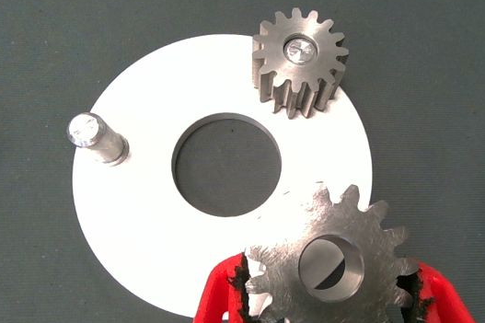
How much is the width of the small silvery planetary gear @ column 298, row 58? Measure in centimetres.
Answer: 3.8
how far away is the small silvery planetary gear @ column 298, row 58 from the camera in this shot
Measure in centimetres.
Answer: 14.7
